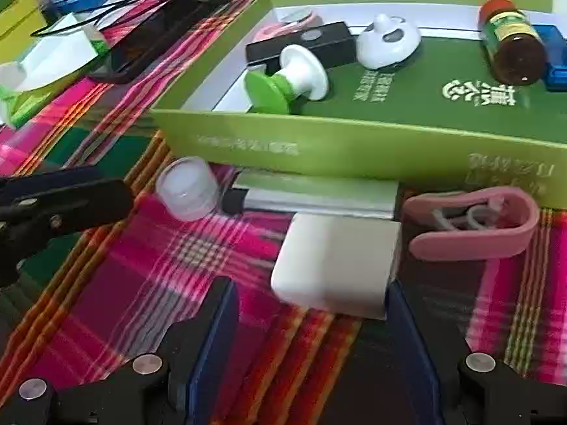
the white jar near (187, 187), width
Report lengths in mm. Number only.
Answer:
28
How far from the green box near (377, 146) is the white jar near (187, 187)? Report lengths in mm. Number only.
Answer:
85
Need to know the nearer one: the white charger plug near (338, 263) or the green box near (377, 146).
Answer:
white charger plug
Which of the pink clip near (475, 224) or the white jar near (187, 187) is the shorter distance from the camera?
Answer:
pink clip
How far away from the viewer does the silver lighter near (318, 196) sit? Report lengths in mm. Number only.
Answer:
164
